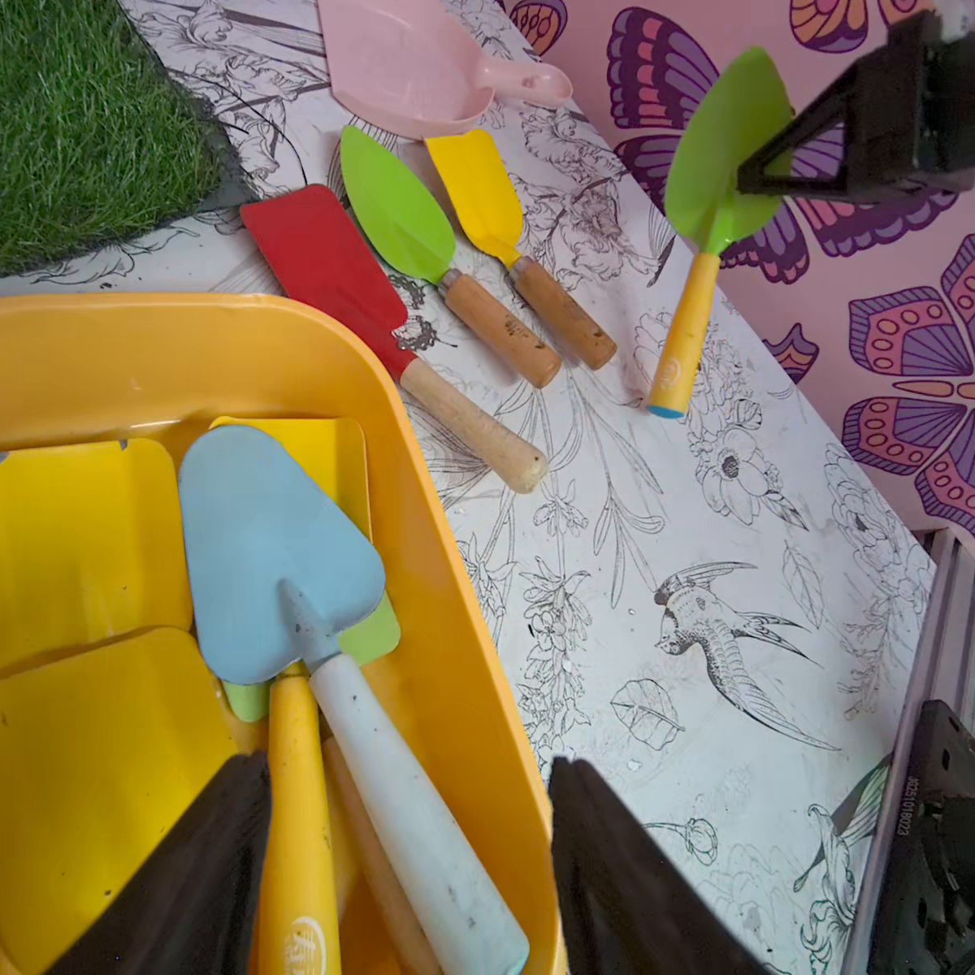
<question>Ignoring the half of the frame that the part of the storage box seen at (40,336) is in, which half remains to look at, right or left?</question>
<answer>right</answer>
<question>Which half, top or bottom, does the storage box seen at (40,336) occupy after the frame is given a three-quarter turn anticlockwise?</question>
<answer>top</answer>
